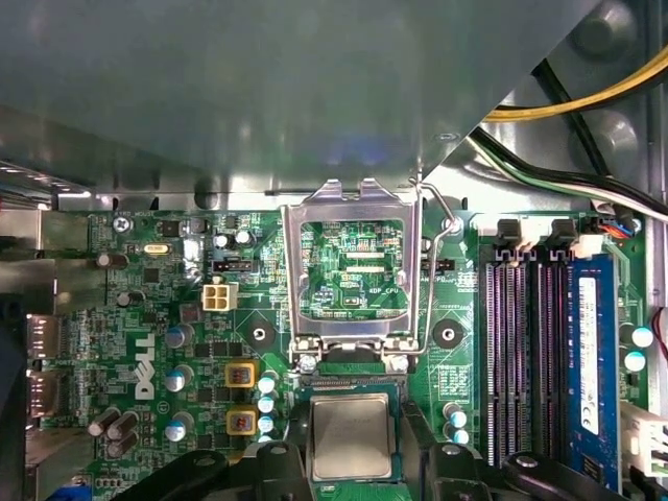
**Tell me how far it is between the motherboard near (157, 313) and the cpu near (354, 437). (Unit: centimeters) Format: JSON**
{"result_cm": 9.2}

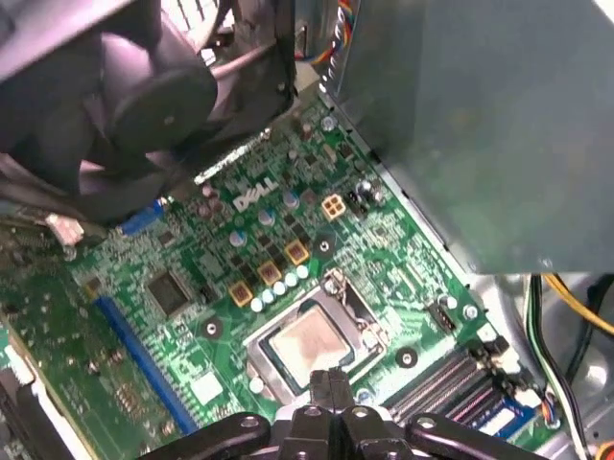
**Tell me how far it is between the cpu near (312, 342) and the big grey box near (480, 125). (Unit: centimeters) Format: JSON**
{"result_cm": 13.2}

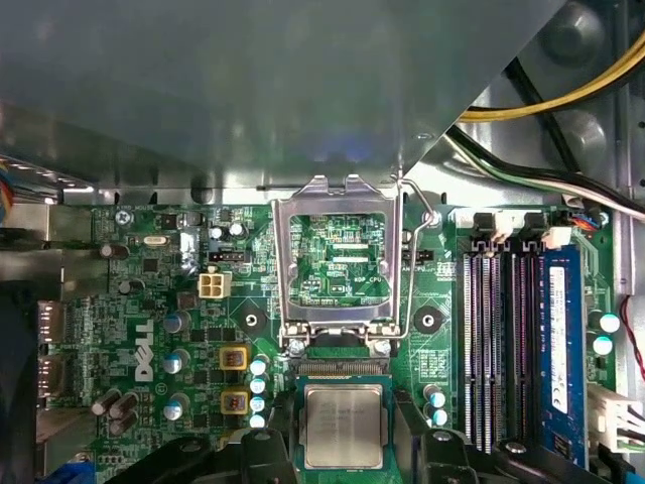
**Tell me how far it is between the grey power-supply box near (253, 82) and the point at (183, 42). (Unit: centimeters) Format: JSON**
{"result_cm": 1.6}

